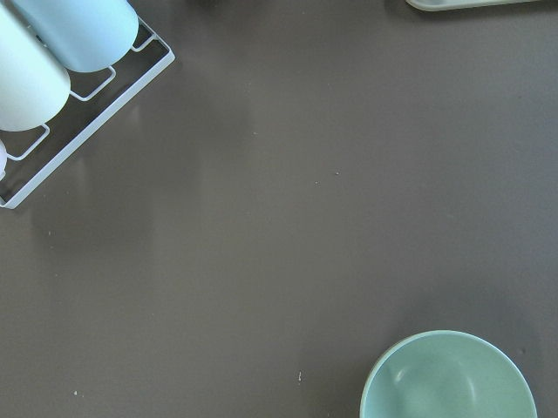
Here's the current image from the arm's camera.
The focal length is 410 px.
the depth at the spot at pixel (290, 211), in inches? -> 15.5
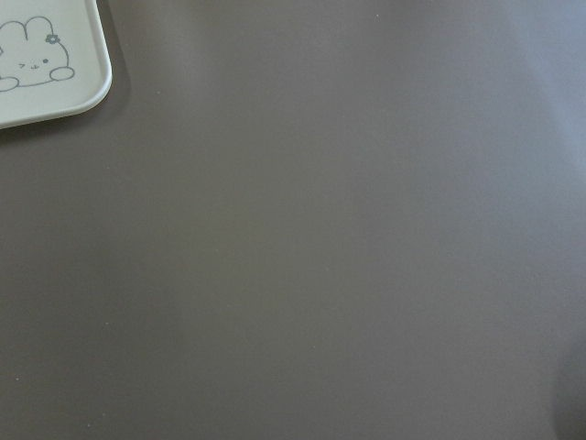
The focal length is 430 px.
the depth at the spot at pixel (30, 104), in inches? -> 12.6
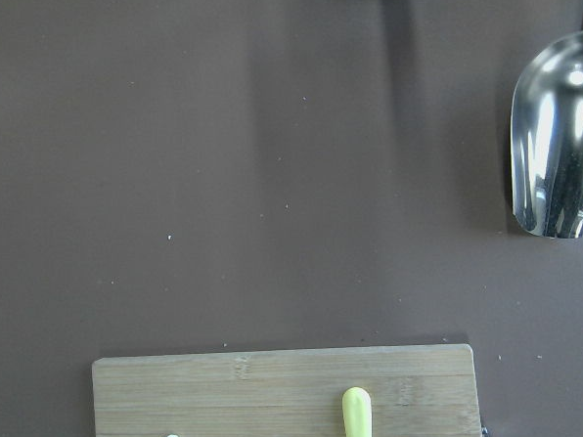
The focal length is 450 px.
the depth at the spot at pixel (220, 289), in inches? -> 16.0
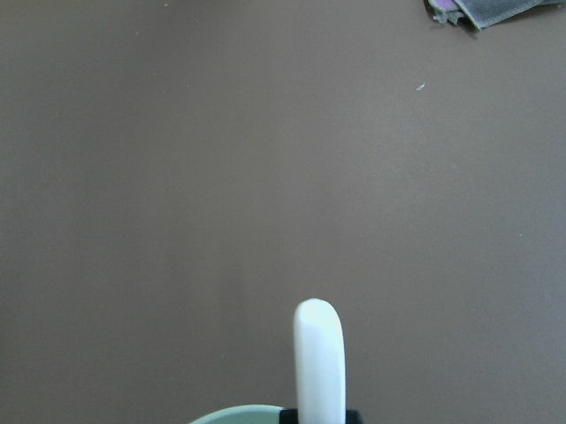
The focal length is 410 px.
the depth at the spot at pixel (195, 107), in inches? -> 13.9
